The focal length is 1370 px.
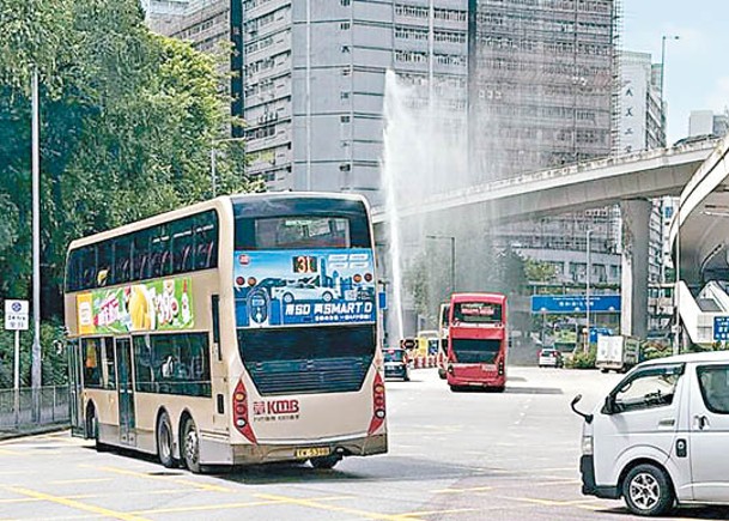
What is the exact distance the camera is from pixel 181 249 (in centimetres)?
2073

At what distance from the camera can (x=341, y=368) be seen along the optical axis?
19.6 meters

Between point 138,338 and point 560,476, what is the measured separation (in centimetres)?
753

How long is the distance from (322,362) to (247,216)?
234 cm

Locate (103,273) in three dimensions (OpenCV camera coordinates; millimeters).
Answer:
(-4742, 239, 24812)

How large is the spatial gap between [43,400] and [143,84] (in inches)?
486

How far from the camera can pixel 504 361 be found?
54.0 meters

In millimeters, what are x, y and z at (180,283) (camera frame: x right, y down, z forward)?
(-2797, 345, 20719)

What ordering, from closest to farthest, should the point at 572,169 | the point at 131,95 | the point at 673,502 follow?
the point at 673,502 < the point at 131,95 < the point at 572,169

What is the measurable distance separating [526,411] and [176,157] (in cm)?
1929

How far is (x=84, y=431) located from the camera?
88.5ft

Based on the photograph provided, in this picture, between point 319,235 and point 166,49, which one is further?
point 166,49

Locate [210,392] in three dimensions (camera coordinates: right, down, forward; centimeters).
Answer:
(-222, 190, 1966)

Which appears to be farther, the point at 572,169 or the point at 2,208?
the point at 572,169

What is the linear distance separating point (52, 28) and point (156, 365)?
56.2ft

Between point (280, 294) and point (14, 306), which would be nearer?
point (280, 294)

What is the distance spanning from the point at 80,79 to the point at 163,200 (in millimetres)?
6719

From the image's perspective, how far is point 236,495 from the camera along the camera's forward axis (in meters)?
17.5

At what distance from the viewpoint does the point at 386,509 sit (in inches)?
611

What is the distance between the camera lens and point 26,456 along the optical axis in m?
25.3

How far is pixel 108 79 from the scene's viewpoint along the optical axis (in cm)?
4147

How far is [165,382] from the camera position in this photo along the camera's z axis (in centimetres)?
2166

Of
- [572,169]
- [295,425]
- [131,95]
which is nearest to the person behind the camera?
[295,425]
